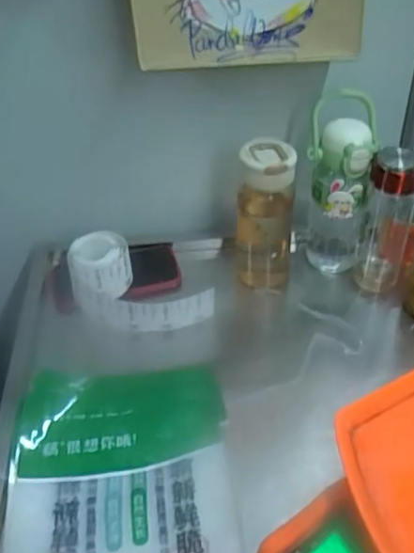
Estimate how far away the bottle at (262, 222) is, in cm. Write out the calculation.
Opposite edges: (269, 137), (261, 289)
Real size ≈ 20.3 cm
Apparent size = sqrt((269 - 261)^2 + (289 - 137)^2) = 152 px
Focal length ≈ 570 px
Depth = focal length * real size / apparent size = 570 * 20.3 / 152 = 76.1 cm
